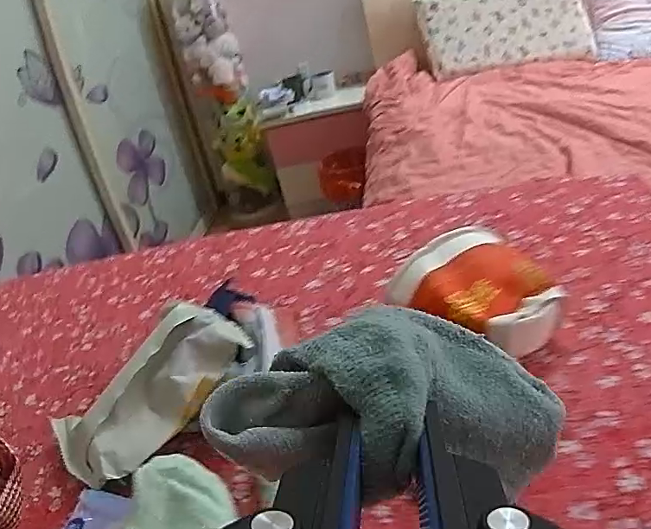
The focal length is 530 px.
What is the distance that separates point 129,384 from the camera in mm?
276

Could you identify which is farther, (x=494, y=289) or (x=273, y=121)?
(x=273, y=121)

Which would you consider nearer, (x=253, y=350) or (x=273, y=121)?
(x=253, y=350)

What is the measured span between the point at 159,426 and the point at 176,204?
1.96 metres

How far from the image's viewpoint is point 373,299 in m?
0.36

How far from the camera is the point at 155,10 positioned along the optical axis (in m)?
2.04

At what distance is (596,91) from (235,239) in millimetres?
1446

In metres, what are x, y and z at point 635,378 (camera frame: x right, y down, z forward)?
(0.163, 0.059, 0.243)

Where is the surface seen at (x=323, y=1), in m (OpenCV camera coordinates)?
(-0.033, -1.103, 2.050)

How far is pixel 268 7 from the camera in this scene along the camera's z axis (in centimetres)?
208.1

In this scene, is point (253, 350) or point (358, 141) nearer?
point (253, 350)

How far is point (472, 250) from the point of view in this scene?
0.31 m

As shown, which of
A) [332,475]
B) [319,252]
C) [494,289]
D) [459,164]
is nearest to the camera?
[332,475]

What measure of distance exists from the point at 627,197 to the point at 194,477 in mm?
394

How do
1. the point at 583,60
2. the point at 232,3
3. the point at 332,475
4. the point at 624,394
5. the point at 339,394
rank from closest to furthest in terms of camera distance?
the point at 332,475, the point at 339,394, the point at 624,394, the point at 583,60, the point at 232,3

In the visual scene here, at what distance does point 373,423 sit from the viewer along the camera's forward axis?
0.332ft

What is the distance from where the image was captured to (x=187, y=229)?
85.81 inches

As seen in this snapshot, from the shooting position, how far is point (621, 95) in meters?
1.40

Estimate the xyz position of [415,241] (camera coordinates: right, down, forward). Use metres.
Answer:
(0.071, -0.018, 0.418)

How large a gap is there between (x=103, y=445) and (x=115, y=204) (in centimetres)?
155.8

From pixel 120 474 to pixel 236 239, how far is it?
285 millimetres

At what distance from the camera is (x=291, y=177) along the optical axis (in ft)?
6.87

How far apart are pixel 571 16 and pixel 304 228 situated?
1.81 metres
